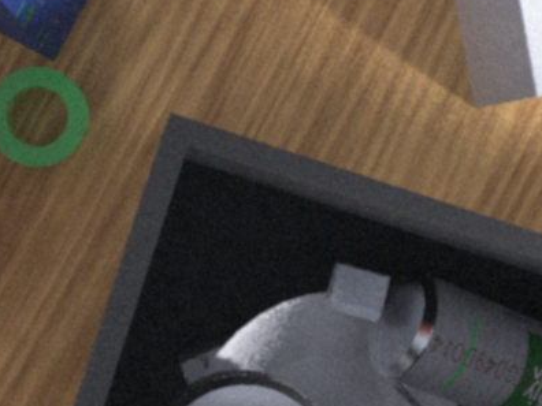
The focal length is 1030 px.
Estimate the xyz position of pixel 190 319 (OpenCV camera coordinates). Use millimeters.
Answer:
(-44, 63, 559)

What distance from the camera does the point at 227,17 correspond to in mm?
559

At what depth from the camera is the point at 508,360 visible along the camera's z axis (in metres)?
0.487

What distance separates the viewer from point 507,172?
0.581 metres

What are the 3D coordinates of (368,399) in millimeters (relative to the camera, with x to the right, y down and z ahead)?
(50, 102, 535)

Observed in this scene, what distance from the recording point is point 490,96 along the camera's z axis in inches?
21.55

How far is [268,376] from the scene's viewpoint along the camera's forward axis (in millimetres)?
463

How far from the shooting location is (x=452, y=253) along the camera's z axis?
0.576 metres

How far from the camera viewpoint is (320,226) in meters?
0.566

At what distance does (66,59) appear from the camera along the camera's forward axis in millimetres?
550

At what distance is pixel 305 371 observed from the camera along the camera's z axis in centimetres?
51.9
